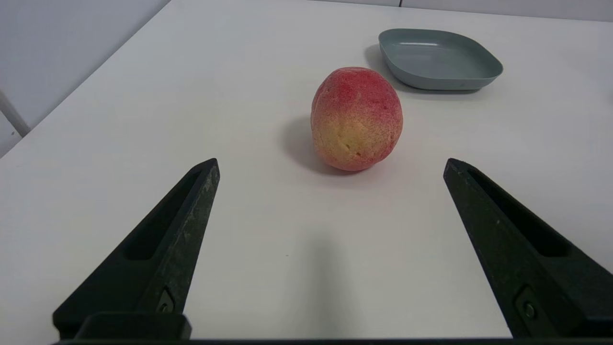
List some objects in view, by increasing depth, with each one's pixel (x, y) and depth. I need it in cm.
1. red yellow peach: [357, 115]; 20.9 cm
2. gray plastic tray: [425, 59]; 39.6 cm

